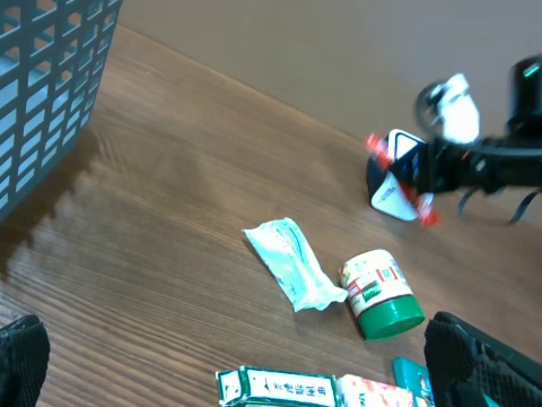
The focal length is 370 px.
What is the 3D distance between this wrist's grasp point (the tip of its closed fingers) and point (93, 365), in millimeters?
248

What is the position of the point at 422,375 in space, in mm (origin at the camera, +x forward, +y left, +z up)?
(415, -166, -189)

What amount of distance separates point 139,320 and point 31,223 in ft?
0.464

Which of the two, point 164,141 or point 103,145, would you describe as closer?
point 103,145

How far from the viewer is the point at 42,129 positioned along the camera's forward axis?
0.285 metres

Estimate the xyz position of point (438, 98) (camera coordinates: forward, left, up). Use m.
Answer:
(0.461, -0.202, 0.127)

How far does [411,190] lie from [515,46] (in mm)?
294

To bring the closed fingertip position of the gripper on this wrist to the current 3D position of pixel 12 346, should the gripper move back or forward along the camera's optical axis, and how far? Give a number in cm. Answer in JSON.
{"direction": "back", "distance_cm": 2.1}

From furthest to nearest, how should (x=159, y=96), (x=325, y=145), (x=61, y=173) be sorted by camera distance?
1. (x=325, y=145)
2. (x=159, y=96)
3. (x=61, y=173)

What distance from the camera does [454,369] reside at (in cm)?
8.4

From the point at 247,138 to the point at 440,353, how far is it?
518 millimetres

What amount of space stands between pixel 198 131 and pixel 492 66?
489mm

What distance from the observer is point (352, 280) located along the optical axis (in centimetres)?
42.4

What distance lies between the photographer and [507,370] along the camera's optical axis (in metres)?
0.073

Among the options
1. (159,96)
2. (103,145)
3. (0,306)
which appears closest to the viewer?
(0,306)

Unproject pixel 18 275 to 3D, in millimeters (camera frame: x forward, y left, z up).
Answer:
(297, 218, -62)

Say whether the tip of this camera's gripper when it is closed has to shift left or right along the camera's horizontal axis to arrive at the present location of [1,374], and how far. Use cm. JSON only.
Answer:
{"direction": "left", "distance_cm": 4.6}

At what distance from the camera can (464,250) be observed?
2.111ft

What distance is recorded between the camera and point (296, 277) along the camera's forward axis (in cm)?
40.7

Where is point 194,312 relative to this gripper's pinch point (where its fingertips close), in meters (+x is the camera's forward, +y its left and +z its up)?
(0.256, 0.065, -0.072)

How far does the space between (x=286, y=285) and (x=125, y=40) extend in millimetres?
506

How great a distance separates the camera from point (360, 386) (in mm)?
349

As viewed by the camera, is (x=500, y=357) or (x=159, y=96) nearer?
(x=500, y=357)

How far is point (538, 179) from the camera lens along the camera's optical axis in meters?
0.378

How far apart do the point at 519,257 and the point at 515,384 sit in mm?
768

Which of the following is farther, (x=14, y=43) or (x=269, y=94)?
(x=269, y=94)

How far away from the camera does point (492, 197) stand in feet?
2.633
